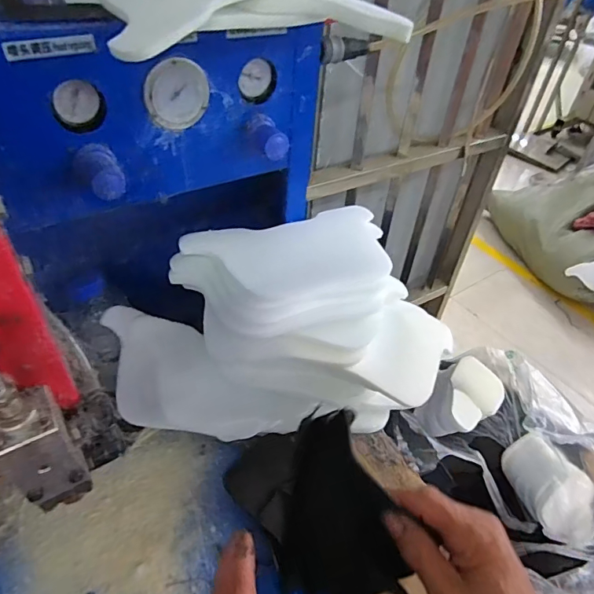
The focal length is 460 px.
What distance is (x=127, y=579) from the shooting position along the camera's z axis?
461 millimetres

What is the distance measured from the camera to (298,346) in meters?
0.479

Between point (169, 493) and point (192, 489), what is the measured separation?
0.027 meters

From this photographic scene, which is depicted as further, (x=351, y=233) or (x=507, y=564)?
(x=351, y=233)

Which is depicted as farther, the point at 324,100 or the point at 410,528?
the point at 324,100

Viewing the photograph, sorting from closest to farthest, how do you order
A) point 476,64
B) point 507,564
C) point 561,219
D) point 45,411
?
point 45,411 < point 507,564 < point 476,64 < point 561,219

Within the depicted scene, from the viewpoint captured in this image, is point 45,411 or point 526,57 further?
point 526,57

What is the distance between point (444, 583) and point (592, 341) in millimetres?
1728

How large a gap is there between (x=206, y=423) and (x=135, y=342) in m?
0.131

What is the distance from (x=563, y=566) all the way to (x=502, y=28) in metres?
0.853

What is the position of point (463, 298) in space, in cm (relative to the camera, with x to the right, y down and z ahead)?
(63.3, 1.0, 176.7)

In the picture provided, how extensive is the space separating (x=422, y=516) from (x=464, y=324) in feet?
5.007

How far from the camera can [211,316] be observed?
0.515 meters

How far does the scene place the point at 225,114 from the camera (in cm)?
44.6

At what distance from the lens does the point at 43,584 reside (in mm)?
455

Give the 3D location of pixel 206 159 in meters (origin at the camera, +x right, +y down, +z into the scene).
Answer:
(-0.090, -0.136, 0.462)

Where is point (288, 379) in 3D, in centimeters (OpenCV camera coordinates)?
(-1.0, 9.5, 52.4)

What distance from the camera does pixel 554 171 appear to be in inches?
100.04

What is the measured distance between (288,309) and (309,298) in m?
0.027

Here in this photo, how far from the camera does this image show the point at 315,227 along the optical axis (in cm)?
59.7

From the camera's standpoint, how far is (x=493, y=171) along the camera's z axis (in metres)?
0.992

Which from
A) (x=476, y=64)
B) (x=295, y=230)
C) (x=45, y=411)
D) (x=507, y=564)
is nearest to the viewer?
(x=45, y=411)

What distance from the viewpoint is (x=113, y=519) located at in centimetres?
50.1
